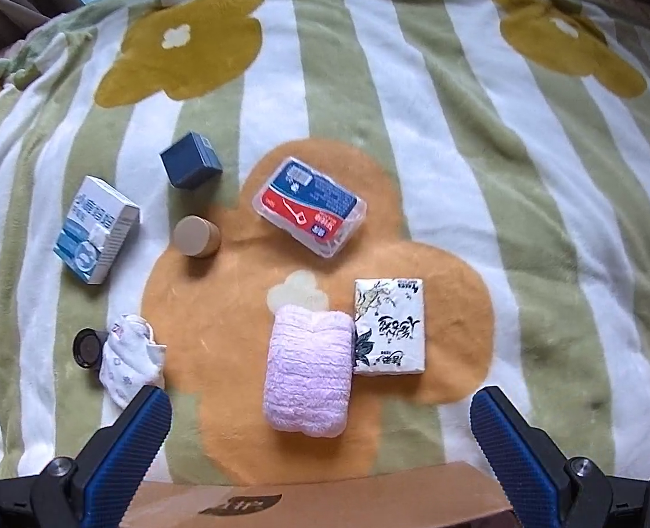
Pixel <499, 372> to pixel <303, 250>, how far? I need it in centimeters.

approximately 16.9 cm

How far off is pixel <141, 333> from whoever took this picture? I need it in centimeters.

approximately 23.4 cm

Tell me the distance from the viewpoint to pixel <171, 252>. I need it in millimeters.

approximately 263 mm

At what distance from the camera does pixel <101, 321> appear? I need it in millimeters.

approximately 249 mm

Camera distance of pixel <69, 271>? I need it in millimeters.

approximately 266 mm

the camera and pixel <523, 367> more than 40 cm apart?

no

